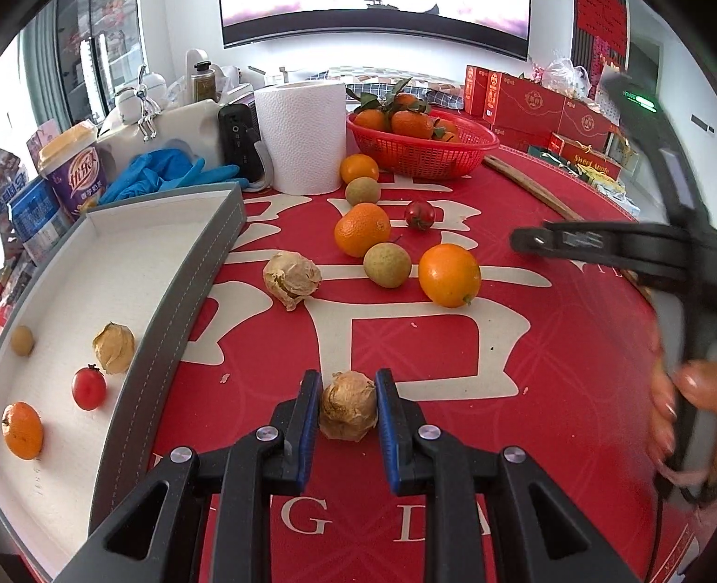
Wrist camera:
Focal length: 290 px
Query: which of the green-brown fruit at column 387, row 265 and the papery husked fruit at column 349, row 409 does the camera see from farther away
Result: green-brown fruit
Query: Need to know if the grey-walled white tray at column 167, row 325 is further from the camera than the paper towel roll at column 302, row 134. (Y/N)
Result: N
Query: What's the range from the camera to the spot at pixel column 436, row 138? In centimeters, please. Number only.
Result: 27.1
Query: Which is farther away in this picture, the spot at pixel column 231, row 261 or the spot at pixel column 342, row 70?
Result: spot at pixel column 342, row 70
